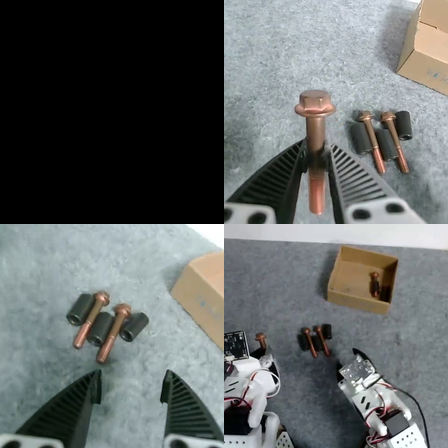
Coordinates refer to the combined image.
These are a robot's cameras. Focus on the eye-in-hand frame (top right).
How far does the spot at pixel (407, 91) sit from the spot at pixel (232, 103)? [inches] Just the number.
9.0
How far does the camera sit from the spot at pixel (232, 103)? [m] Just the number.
0.235
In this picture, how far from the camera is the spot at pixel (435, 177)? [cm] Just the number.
24.7
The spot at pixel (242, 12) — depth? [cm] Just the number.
31.2
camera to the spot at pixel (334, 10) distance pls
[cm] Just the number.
35.7
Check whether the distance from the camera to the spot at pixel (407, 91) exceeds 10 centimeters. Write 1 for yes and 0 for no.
1
